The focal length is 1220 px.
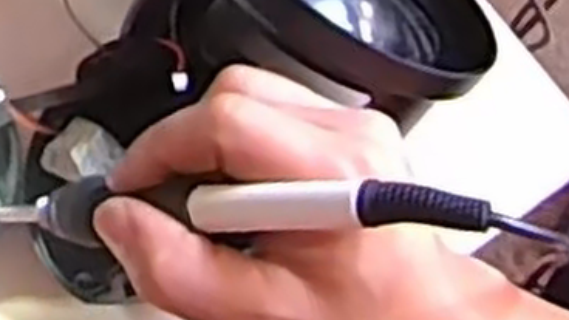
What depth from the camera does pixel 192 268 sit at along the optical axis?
354mm

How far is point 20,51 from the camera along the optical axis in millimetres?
499

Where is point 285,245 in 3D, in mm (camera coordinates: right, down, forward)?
(0, 25, 361)

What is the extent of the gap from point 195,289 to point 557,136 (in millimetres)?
222

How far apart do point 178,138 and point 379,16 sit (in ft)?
0.426

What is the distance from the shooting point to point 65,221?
387 millimetres

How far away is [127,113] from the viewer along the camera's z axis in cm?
46.1

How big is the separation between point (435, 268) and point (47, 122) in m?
0.168

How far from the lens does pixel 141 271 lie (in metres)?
0.357

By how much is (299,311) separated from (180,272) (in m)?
0.037

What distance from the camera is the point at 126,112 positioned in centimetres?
46.1

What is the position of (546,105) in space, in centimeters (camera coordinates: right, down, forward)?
(11.0, -2.3, 52.1)

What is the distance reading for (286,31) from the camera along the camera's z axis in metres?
0.413

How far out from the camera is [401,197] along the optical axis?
328mm

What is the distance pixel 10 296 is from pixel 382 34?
0.592ft

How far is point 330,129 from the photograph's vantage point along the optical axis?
0.362m

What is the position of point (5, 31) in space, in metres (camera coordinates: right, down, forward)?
(-0.115, -0.053, 0.503)

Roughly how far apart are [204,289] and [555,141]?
22.0 centimetres
